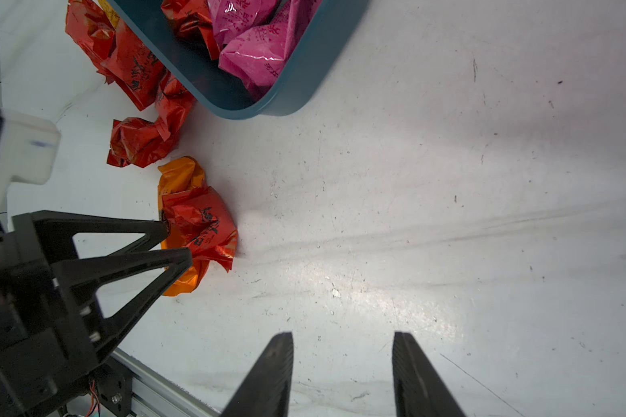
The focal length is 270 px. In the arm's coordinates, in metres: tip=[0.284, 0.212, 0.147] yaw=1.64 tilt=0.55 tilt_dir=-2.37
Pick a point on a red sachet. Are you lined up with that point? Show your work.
Red sachet: pixel (184, 5)
Spot straight below the gripper: (406, 254)
Error right in the picture ~ -0.180 m
Error up in the picture ~ 0.191 m
Picture right, in the arm's axes = (cos(yaw), sin(yaw)) = (cos(1.64), sin(1.64)) = (-0.069, 0.998)
Picture up, in the arm's axes = (-sin(yaw), cos(yaw)) = (-0.998, -0.069)
Move = error right * picture right + error up * picture up = -0.180 * (-0.069, 0.998) + 0.191 * (-0.998, -0.069) = (-0.178, -0.193) m
New position = tip + move = (0.284, 0.212) + (-0.178, -0.193) = (0.106, 0.019) m
Length of the move = sqrt((-0.178)**2 + (-0.193)**2) = 0.263 m
Lined up (within 0.02 m)? 0.263 >= 0.02, so no
